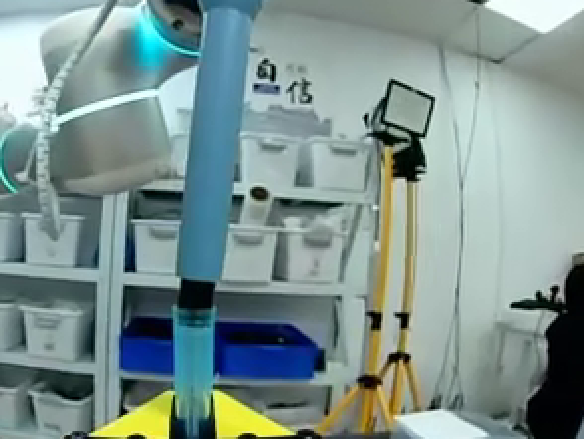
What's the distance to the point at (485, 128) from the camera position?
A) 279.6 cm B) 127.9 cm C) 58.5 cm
A)
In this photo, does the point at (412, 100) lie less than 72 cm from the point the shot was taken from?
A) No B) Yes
A)
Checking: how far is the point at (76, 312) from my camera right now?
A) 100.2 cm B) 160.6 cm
B)
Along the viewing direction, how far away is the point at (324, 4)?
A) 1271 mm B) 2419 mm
B)
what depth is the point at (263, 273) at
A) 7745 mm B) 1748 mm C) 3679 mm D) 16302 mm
B)
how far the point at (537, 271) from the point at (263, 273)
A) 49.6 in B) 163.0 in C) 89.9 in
C)
